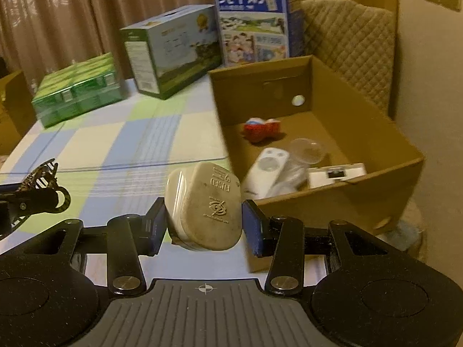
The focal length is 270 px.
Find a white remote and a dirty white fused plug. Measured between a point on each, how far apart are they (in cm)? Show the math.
White remote: at (265, 170), depth ≈ 37.6 cm
Dirty white fused plug: at (206, 208), depth ≈ 12.6 cm
Difference across the image ≈ 8.6 cm
Depth difference = 37.6 - 12.6 = 25.0 cm
Distance = √(difference across the image² + depth difference²) = √(8.6² + 25.0²) = 26.4 cm
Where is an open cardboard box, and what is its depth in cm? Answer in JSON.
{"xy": [332, 208], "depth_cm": 24.0}
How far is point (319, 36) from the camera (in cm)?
72.0
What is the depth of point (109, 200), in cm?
44.7
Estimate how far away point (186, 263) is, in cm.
32.6
